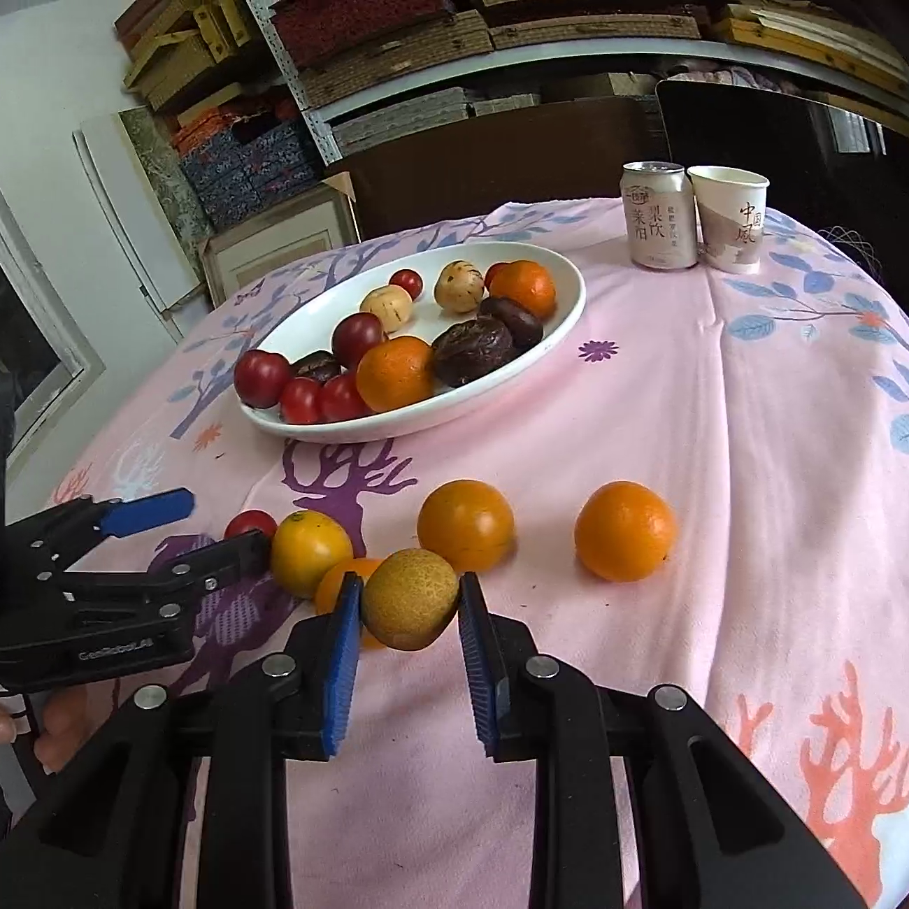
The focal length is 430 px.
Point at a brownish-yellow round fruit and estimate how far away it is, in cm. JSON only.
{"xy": [410, 591], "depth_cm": 10.7}
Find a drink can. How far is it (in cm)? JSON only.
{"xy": [659, 206], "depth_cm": 24.5}
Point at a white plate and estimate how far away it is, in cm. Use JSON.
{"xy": [305, 333], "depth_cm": 35.9}
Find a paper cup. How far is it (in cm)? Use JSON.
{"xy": [729, 194], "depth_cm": 20.1}
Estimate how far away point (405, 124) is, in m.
0.889
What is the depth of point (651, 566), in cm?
12.9
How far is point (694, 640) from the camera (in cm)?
11.8
